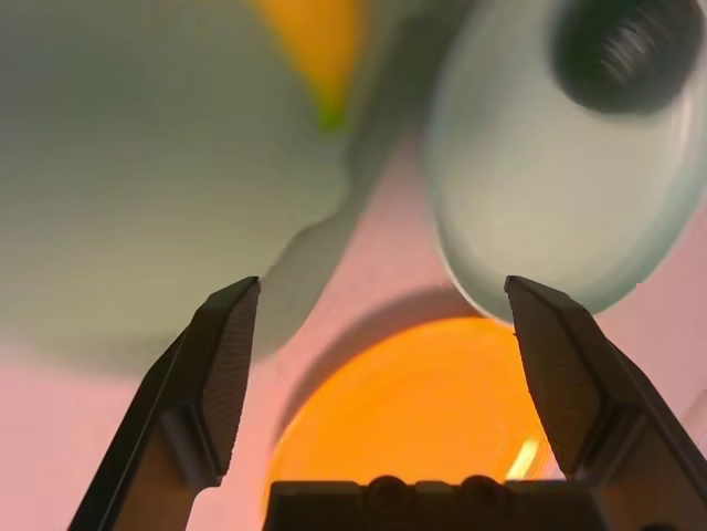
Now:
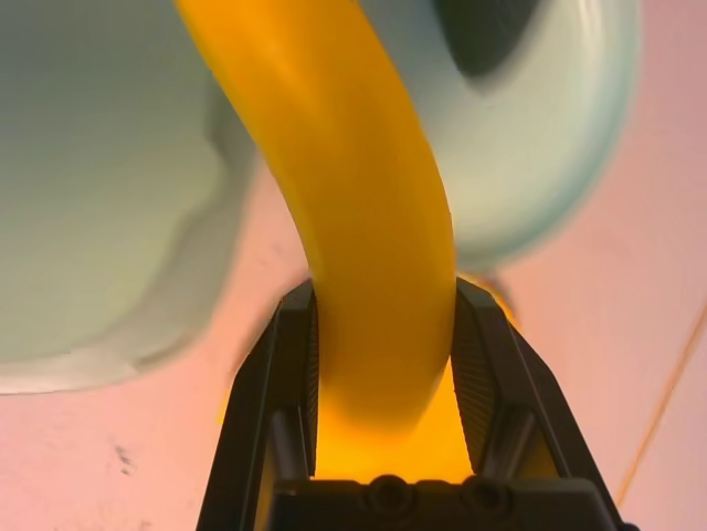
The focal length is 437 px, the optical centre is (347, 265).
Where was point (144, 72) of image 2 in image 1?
[290, 81]
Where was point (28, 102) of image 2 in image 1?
[173, 88]
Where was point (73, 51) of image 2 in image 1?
[230, 48]
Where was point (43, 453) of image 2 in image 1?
[80, 448]
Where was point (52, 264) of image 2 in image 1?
[148, 253]
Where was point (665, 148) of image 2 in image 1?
out of view
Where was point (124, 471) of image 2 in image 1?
hidden
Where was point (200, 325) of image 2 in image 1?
[272, 339]
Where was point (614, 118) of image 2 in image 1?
[682, 206]
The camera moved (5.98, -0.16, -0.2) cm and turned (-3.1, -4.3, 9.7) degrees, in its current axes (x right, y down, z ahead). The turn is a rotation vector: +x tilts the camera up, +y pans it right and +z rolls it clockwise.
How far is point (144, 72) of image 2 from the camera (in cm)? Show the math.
Match in image 1: (290, 81)
Lens distortion: small
Without the rotation = (290, 81) rotated by (3.1, 4.3, -9.7) degrees = (289, 64)
Disparity in x = 289 - 144 = 145 px
Pixels from centre = 289 - 347 = -58 px
Depth = (focal length * move right - pixels from centre * move ahead) / disparity = (437 * 5.98 - (-58) * (-0.2)) / 145 = (2613.26 - 11.6) / 145 = 2601.66 / 145 = 17.9 cm
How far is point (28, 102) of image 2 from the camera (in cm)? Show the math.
Match in image 1: (173, 88)
Lens distortion: small
Without the rotation = (173, 88) rotated by (3.1, 4.3, -9.7) degrees = (178, 95)
Disparity in x = 178 - 28 = 150 px
Pixels from centre = 178 - 347 = -169 px
Depth = (focal length * move right - pixels from centre * move ahead) / disparity = (437 * 5.98 - (-169) * (-0.2)) / 150 = (2613.26 - 33.8) / 150 = 2579.46 / 150 = 17.2 cm
